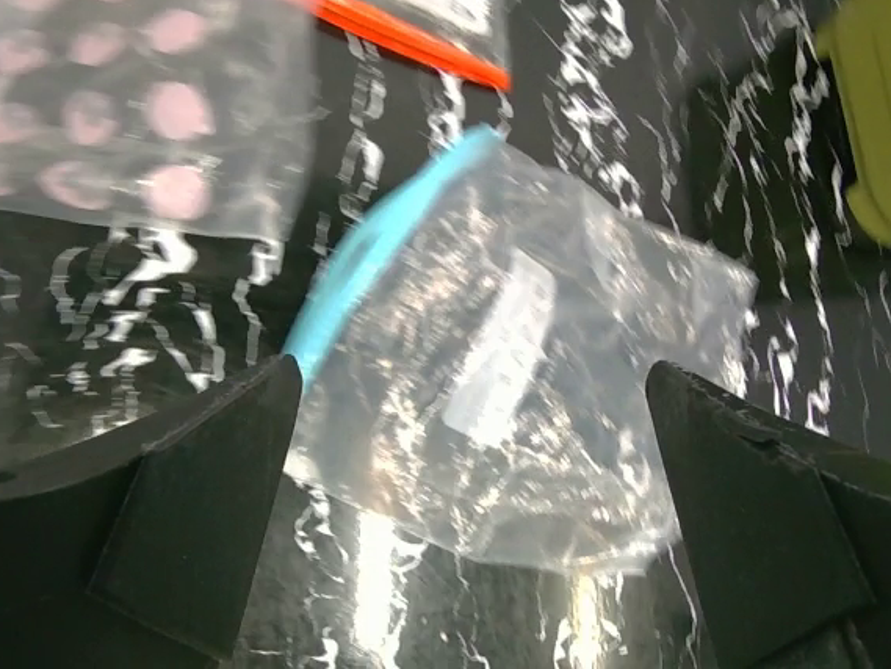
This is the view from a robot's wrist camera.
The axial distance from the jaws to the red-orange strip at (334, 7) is 12.0 inches.
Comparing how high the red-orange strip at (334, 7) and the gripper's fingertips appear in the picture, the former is higher.
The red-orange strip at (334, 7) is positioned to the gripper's left.
